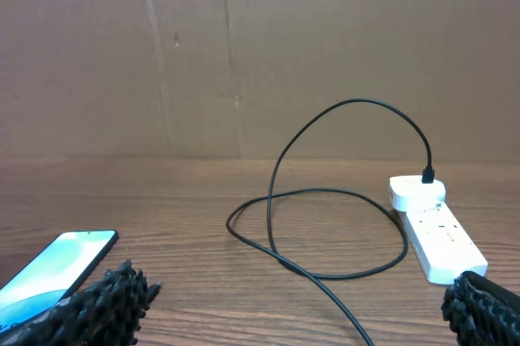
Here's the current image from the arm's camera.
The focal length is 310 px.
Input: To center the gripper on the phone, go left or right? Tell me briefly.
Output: I'd say left.
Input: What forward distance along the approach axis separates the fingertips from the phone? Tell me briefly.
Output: Around 19.0 cm forward.
